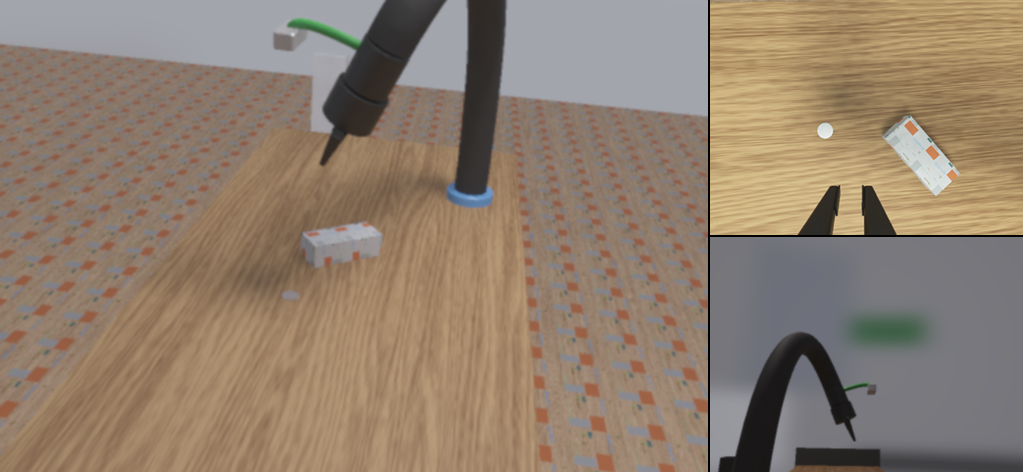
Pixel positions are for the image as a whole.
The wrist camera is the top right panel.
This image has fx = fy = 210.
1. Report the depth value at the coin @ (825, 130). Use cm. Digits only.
35.3
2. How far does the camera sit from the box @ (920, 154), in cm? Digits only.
33.1
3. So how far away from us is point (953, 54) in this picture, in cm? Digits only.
37.8
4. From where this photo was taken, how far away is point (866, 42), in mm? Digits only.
363
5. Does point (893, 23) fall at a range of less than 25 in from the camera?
Yes.
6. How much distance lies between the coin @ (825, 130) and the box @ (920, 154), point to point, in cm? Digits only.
15.9
